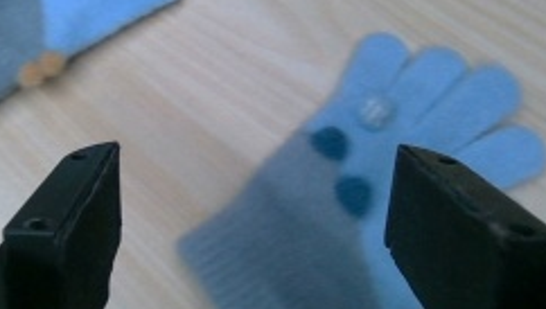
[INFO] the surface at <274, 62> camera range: 19.3 cm.
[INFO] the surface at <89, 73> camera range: 19.2 cm.
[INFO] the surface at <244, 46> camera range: 19.5 cm.
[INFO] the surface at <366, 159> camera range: 16.9 cm.
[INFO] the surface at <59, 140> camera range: 18.3 cm.
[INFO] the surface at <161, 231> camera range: 17.3 cm.
